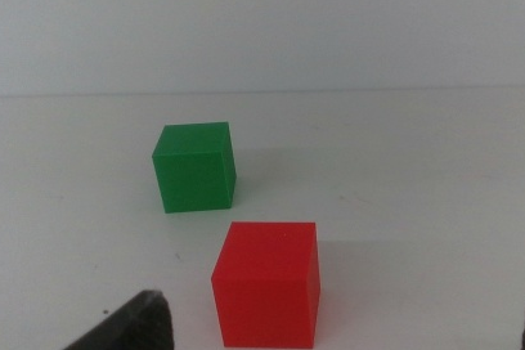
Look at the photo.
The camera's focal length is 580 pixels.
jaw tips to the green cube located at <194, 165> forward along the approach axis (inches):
11.6
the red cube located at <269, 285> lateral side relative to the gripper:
left
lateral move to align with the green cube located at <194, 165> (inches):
left 3.8
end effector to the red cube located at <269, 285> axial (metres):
0.156
